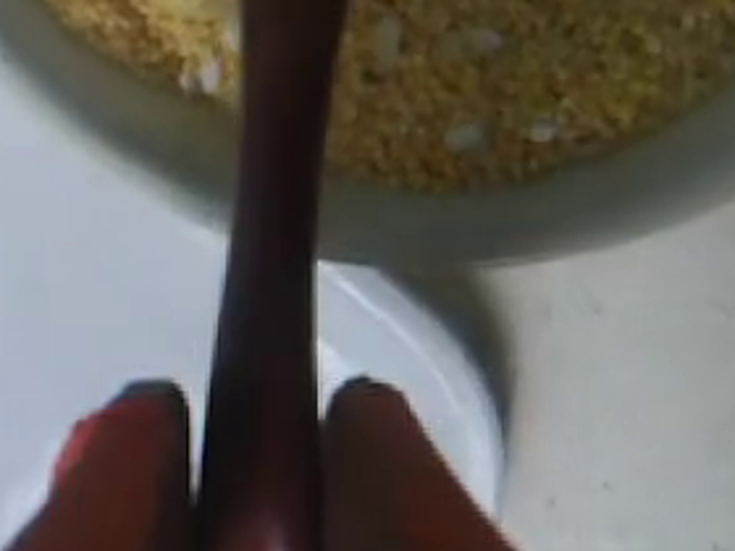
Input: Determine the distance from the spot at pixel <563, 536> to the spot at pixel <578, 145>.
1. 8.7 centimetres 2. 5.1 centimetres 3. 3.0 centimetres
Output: 1.
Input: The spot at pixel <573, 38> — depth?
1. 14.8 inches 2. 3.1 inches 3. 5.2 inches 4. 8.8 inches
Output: 3.
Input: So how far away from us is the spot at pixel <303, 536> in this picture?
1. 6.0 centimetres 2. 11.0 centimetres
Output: 2.
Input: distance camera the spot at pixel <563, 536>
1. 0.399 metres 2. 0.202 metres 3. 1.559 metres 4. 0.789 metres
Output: 2.
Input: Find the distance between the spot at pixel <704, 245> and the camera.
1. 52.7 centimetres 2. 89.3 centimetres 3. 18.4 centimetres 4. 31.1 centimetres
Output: 3.
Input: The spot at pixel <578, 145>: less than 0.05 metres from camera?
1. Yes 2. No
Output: 2.
